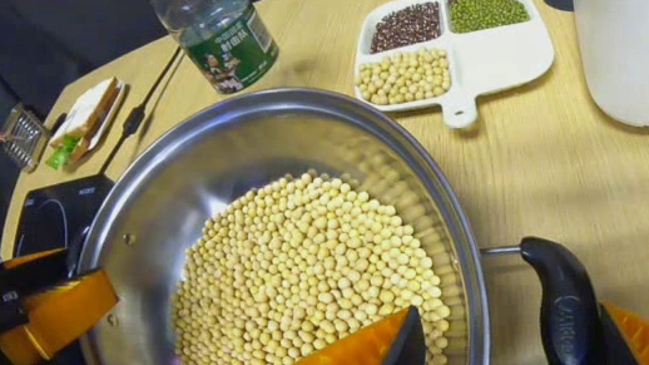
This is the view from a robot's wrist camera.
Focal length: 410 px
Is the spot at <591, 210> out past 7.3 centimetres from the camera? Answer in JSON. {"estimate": true}
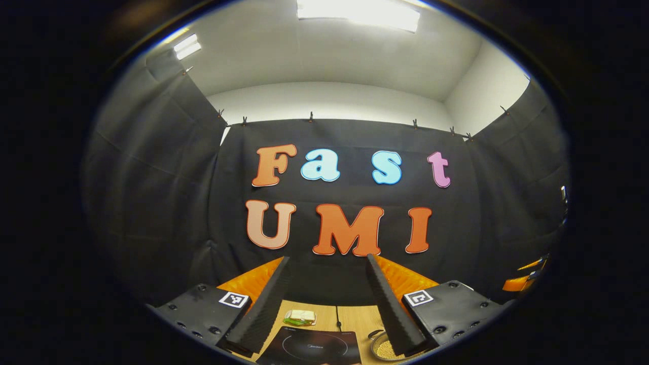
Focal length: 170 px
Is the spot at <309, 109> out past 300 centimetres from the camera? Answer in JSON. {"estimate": false}
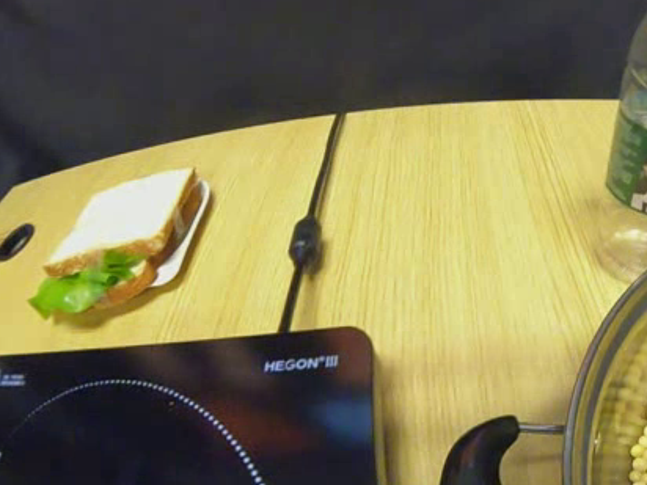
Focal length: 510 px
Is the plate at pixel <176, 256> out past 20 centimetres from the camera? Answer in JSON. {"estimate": true}
